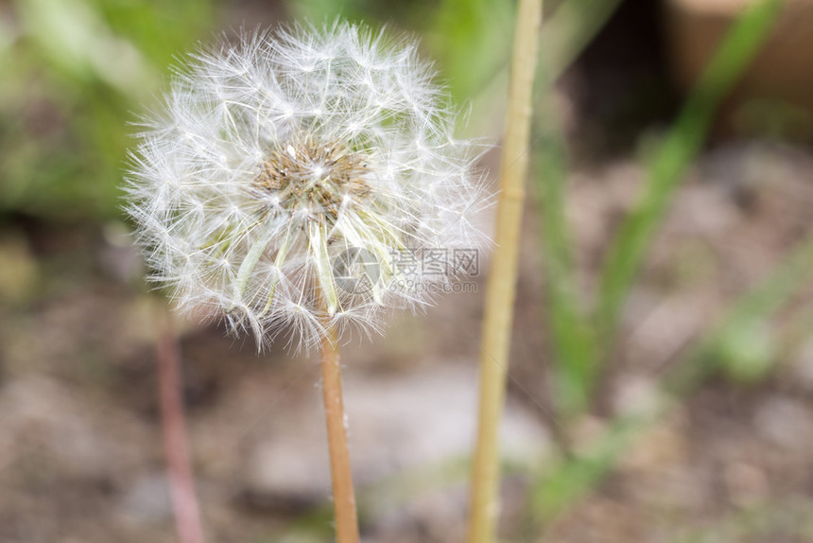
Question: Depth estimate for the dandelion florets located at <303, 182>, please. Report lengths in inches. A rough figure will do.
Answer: roughly 6 in

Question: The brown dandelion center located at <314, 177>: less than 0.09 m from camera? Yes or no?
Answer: no

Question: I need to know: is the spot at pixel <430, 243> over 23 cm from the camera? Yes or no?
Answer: no

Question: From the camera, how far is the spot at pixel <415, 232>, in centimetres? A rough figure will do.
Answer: roughly 15 cm

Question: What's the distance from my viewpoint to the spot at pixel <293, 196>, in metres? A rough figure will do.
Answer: roughly 0.14 m

